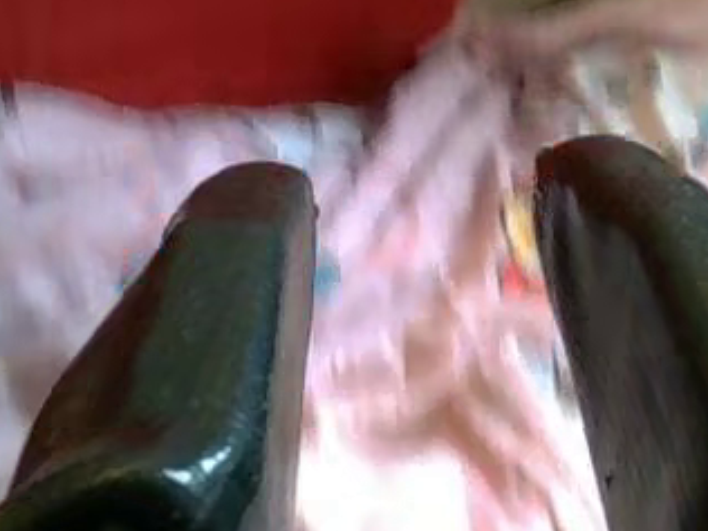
> Camera-to-surface at (525, 299) range?
21.4 inches
> Tell me the distance from the viewpoint to the surface at (68, 274).
17.5 inches
> How far does the surface at (352, 281) lie from the point of view of this shot?
20.2 inches
> How far is the surface at (491, 520) to the surface at (438, 229)?
10.6 inches
> Less than 10 inches from the camera: is that where the surface at (77, 99) is? Reply YES or NO.
NO
> Which object lies further away from the lens, the surface at (491, 520) or the surface at (438, 229)?
the surface at (438, 229)
> I want to know how far the surface at (375, 216) is from the camera.
21.8 inches
